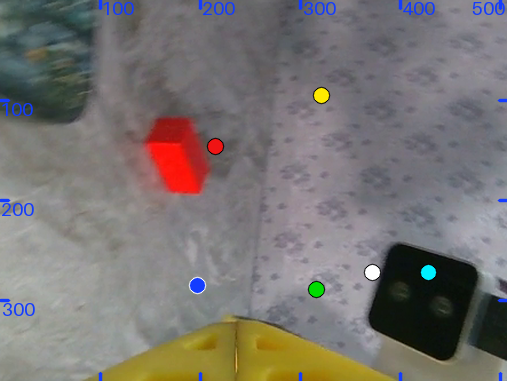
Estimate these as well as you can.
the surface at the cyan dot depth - 196 mm
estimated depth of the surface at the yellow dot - 777 mm
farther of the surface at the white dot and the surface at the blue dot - the surface at the white dot
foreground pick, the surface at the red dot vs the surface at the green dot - the surface at the red dot
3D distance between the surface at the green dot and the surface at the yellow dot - 326 mm
